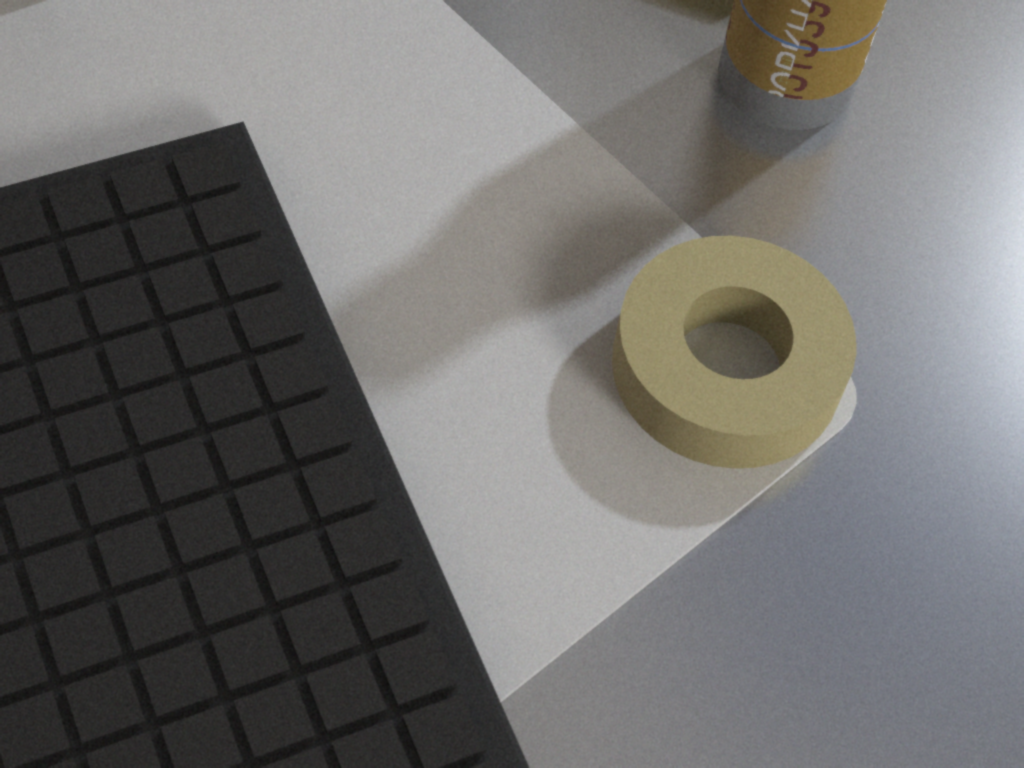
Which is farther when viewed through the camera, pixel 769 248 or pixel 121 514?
pixel 769 248

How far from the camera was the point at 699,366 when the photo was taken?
0.524 m

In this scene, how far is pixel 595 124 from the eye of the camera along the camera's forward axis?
596 millimetres

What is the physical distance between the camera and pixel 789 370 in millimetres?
525

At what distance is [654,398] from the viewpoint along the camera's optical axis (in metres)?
0.518

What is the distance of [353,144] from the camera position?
1.906ft

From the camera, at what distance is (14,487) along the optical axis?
0.492 meters

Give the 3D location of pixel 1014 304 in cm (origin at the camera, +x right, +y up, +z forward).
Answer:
(15.5, 2.5, 57.0)

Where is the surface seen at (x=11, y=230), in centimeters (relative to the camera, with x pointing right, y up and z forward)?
(-14.5, 4.4, 53.3)

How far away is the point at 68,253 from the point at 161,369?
0.166 feet

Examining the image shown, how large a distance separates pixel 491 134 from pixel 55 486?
18.4 cm

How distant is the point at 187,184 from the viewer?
1.794 ft

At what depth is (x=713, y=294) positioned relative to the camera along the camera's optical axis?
0.541 meters

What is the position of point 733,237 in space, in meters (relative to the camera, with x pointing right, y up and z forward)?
(0.066, 0.044, 0.549)

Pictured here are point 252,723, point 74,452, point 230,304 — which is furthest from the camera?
point 230,304

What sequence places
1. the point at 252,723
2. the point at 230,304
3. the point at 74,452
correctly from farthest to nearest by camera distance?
the point at 230,304, the point at 74,452, the point at 252,723

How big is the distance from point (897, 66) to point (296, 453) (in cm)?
25.4

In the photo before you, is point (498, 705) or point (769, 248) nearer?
point (498, 705)

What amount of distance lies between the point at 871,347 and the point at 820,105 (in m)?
0.086

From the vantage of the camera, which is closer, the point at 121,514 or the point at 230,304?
the point at 121,514

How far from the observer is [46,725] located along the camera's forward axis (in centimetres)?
45.6

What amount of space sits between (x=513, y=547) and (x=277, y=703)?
8.3cm

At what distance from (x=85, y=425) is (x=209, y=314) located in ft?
0.159
